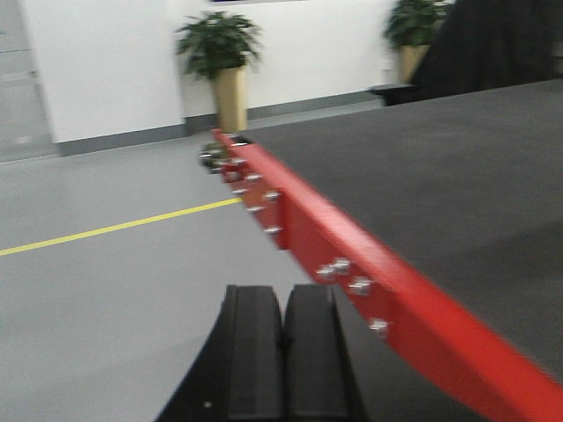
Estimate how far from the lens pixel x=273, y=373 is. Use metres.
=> Its depth is about 0.088 metres.
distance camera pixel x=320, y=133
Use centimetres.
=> Pixel x=320, y=133 sits about 83.7 centimetres away.
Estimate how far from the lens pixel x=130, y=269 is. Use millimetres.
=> Maybe 1969 millimetres.
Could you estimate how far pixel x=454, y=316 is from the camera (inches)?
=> 12.8 inches or so.
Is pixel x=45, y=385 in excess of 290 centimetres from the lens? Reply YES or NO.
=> NO
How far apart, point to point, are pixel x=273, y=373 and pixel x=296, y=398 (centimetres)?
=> Somewhere around 0.7 centimetres.
